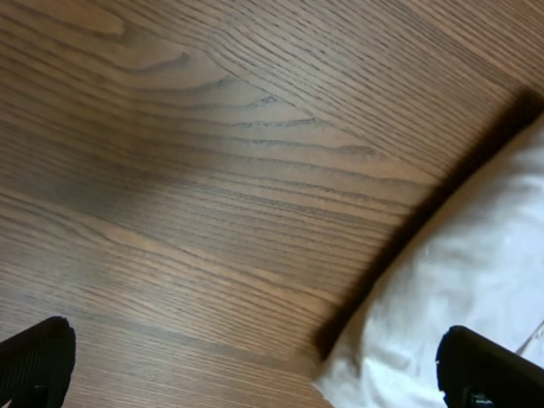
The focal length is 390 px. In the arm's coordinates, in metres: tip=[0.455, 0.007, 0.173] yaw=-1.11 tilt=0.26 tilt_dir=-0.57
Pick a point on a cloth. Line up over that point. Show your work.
Cloth: at (514, 268)
Spot straight below the gripper: (199, 169)
Error right in the picture ~ 0.239 m
Error up in the picture ~ -0.080 m
Picture right, in the arm's axes = (cos(yaw), sin(yaw)) = (cos(-1.11), sin(-1.11)) = (0.445, -0.896)
Picture up, in the arm's axes = (-sin(yaw), cos(yaw)) = (0.896, 0.445)
Move = error right * picture right + error up * picture up = 0.239 * (0.445, -0.896) + (-0.080) * (0.896, 0.445) = (0.035, -0.250) m
Target = tip + move = (0.455, 0.007) + (0.035, -0.250) = (0.490, -0.243) m
Distance to move = sqrt(0.035**2 + (-0.250)**2) = 0.252 m
Already lined up (within 0.02 m)? 0.252 >= 0.02, so no
